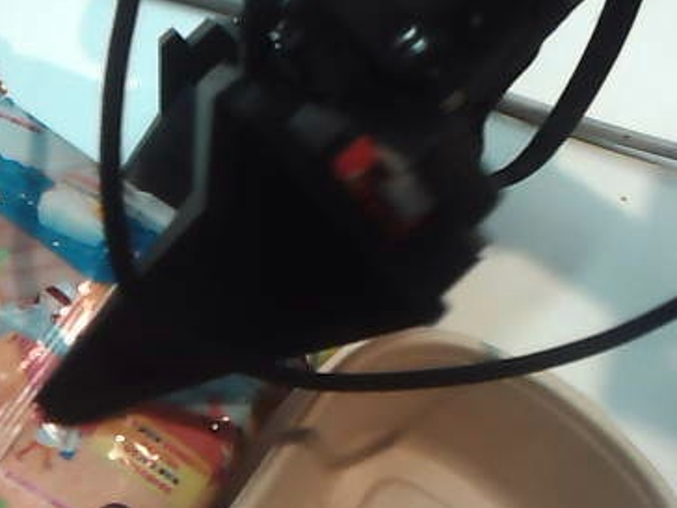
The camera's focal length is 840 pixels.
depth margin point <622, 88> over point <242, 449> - 0.155 metres
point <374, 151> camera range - 0.138 metres
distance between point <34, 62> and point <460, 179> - 0.199 metres
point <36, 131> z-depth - 0.208 metres
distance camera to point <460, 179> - 0.142 metres
